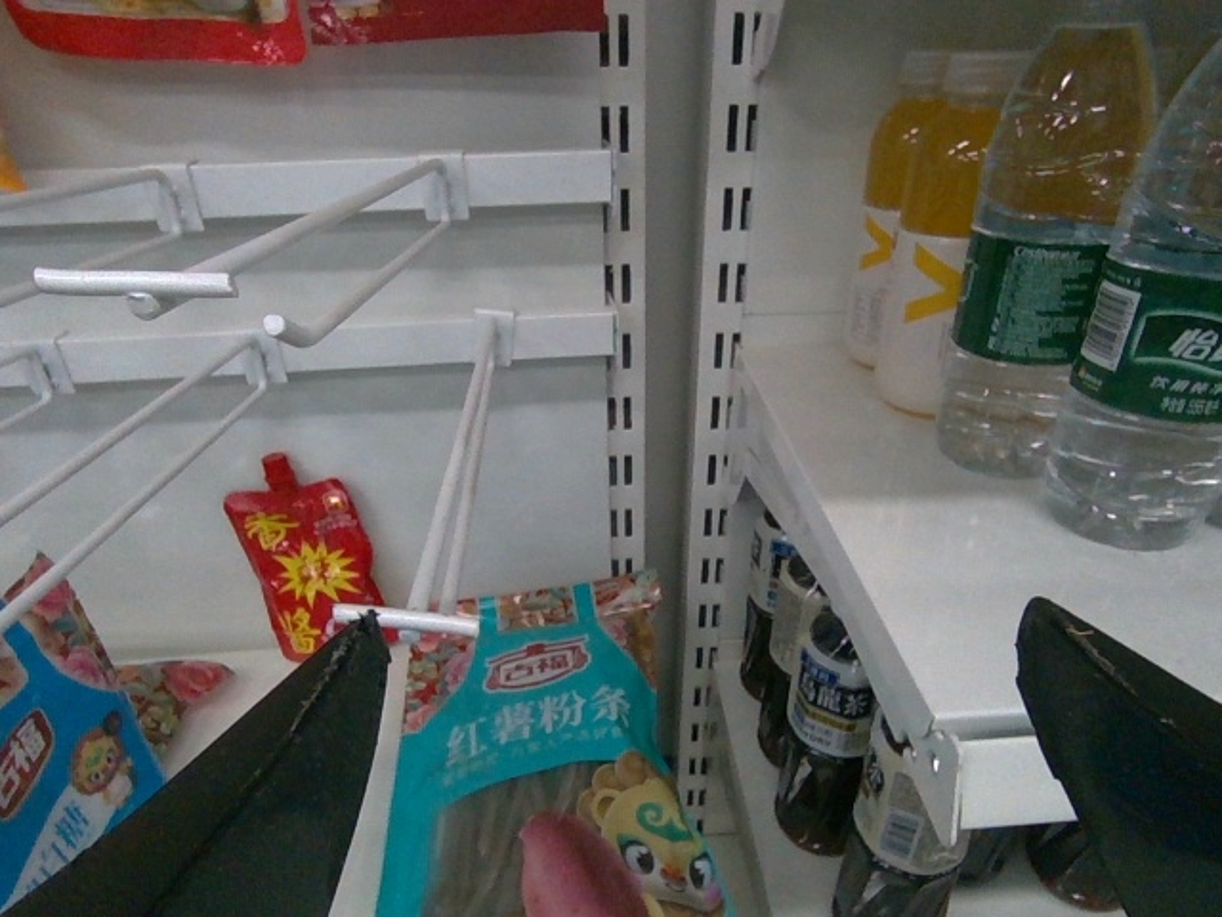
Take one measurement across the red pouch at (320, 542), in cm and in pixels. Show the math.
Physical span ≈ 8.4 cm
Endpoints: (254, 569), (361, 526)
Span in pixels = √((361 − 254)² + (569 − 526)²) = 115 px
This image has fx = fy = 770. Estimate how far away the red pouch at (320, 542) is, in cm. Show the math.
Depth = focal length × physical span / span in pixels = 770 × 8.4 / 115 = 56.2 cm
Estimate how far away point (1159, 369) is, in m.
0.288
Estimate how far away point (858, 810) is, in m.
0.427
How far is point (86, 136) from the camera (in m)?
0.417
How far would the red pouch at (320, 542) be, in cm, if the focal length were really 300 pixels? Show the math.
Depth = focal length × physical span / span in pixels = 300 × 8.4 / 115 = 21.9 cm
